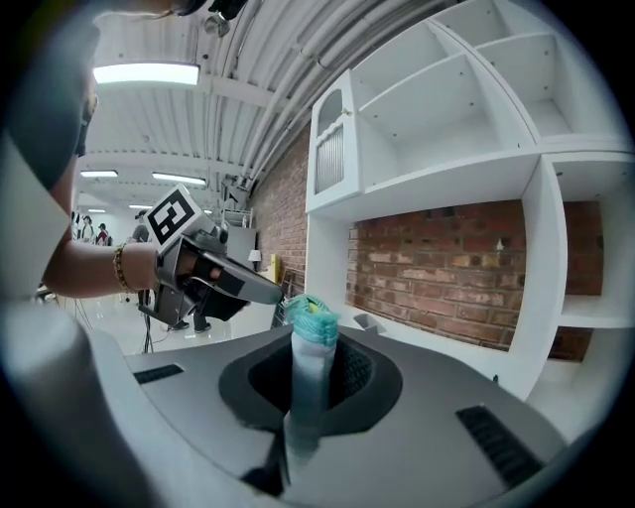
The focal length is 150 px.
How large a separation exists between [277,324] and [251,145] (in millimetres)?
2347

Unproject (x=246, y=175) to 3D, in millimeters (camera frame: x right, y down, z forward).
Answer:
(-1468, -1573, 2781)

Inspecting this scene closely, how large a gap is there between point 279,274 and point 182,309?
161.2 cm

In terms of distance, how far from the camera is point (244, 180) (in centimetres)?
308.7

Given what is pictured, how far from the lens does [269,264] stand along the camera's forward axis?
2070 mm

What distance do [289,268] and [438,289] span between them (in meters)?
1.297

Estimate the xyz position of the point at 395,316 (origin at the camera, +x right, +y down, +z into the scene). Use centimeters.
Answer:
(35.0, 29.3, 58.6)

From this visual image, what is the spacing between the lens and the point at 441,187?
27.9 centimetres

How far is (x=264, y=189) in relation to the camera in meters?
2.723

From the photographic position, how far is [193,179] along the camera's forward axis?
8.543ft

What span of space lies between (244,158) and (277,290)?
11.439ft

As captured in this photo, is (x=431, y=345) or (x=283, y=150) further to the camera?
(x=283, y=150)

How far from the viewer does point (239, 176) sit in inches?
115.84

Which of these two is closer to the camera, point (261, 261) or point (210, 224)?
point (210, 224)

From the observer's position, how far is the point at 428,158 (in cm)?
42.5

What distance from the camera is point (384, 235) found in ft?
2.174

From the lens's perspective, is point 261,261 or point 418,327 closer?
point 418,327
